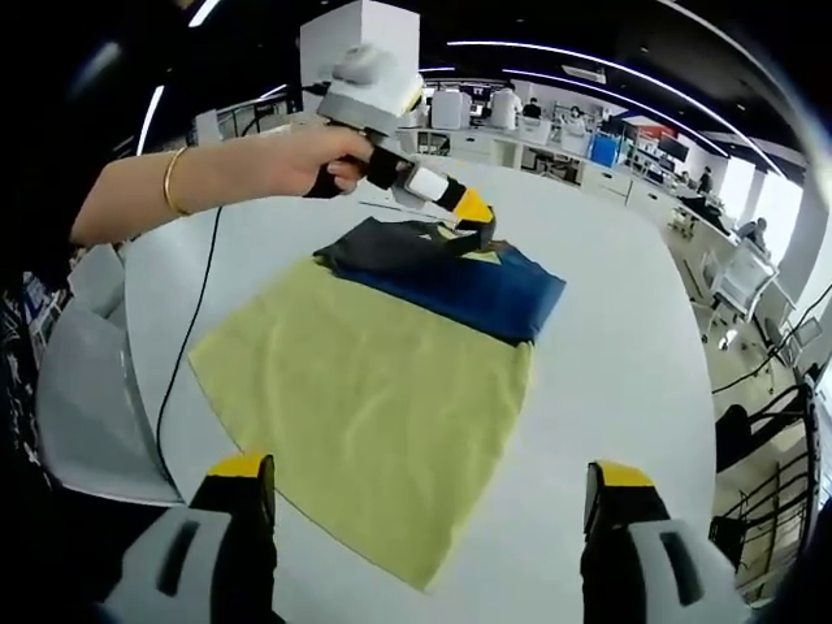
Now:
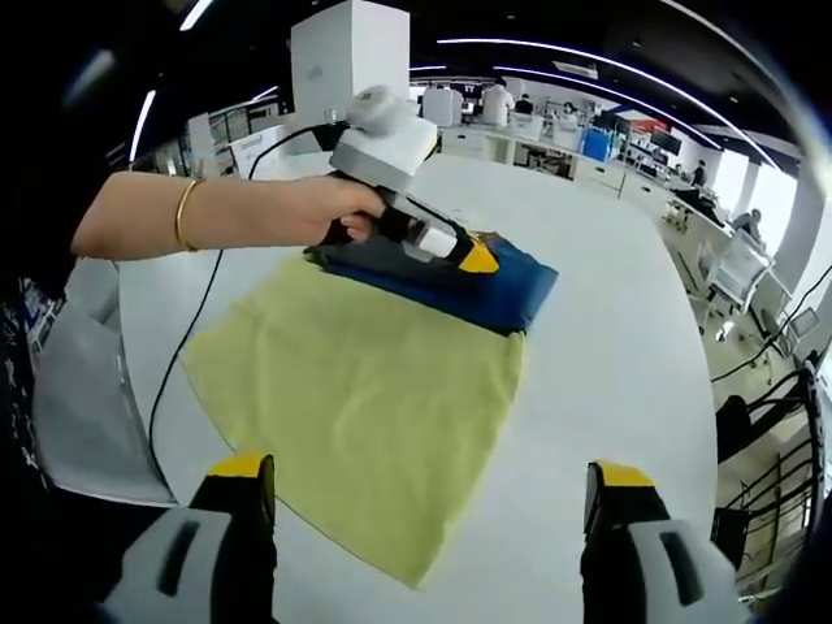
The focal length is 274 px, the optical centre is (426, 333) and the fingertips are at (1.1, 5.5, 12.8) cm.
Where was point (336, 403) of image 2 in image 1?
[344, 406]
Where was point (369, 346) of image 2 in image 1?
[378, 350]
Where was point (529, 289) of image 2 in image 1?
[538, 299]
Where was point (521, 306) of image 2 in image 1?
[530, 315]
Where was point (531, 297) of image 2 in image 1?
[539, 306]
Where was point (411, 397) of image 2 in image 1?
[419, 402]
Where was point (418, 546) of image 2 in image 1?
[425, 550]
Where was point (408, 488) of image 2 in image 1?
[415, 491]
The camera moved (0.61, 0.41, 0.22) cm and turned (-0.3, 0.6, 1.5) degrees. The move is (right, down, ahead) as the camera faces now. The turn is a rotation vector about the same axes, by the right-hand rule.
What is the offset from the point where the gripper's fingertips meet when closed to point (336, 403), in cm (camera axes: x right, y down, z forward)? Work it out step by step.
Match in image 1: (344, 406)
Lens distortion: small
Corrected for the turn = (344, 406) rotated by (0.3, -0.6, -1.5) degrees = (343, 407)
Disparity in x = 343 - 336 = 7 px, too small to triangulate
Depth ≈ 21.6 cm
Right of the camera ≈ -7.6 cm
Down from the camera ≈ 5.9 cm
Offset = (right, down, depth) - fingertips = (-7.6, 5.9, 21.6) - (1.1, 5.5, 12.8) = (-8.7, 0.4, 8.8) cm
If I closed now, would that point be between the fingertips? no
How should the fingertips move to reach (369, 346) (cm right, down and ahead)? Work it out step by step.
Match in image 1: (378, 350)
Lens distortion: small
Corrected for the turn = (378, 350) rotated by (0.3, -0.6, -1.5) degrees = (375, 350)
Disparity in x = 375 - 369 = 6 px, too small to triangulate
Depth ≈ 25.9 cm
Right of the camera = (x - centre x) * depth / focal length = (369 - 426) * 25.9 / 274 = -5.4 cm
Down from the camera = (y - centre y) * depth / focal length = (346 - 333) * 25.9 / 274 = 1.2 cm
Offset = (right, down, depth) - fingertips = (-5.4, 1.2, 25.9) - (1.1, 5.5, 12.8) = (-6.5, -4.3, 13.1) cm
If I closed now, would that point be between the fingertips? no
